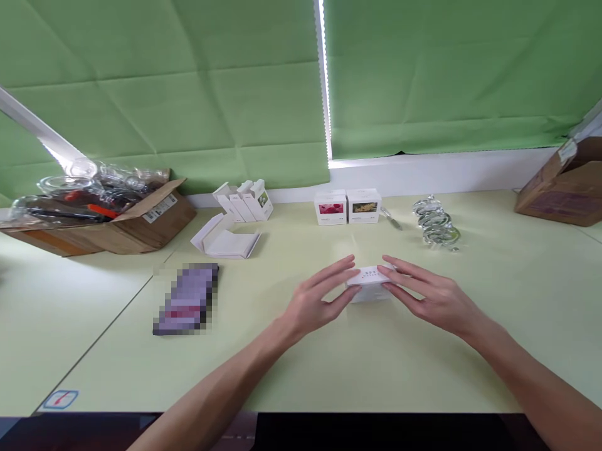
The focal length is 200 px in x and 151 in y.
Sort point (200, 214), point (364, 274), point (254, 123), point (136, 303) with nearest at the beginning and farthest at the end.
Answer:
point (364, 274), point (136, 303), point (254, 123), point (200, 214)

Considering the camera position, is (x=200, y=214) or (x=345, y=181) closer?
(x=345, y=181)

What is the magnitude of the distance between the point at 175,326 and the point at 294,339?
0.786 feet

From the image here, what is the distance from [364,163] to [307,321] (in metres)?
0.530

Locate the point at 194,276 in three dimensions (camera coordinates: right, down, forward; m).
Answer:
(-0.231, 0.148, 0.468)

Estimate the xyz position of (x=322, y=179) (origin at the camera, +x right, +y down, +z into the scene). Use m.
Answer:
(0.062, -0.170, 0.556)

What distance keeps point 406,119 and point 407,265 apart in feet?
1.798

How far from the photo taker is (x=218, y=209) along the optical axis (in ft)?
2.280

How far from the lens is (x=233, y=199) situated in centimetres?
53.8

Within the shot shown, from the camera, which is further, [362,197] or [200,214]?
[200,214]

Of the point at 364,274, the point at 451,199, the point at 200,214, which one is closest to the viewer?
the point at 364,274

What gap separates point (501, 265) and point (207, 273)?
25.62 inches

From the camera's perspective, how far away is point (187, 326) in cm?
38.6

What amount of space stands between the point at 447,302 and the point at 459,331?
5.0cm

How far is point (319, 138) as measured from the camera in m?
0.491

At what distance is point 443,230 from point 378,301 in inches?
9.87

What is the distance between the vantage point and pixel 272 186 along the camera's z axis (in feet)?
1.955

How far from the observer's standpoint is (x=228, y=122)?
50.3cm

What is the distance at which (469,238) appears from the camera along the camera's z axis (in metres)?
0.430

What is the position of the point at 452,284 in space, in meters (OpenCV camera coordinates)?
(0.188, 0.097, 0.228)

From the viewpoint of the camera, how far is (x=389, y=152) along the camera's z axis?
59.2cm

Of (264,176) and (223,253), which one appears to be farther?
(264,176)

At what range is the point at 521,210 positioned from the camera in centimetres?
46.7
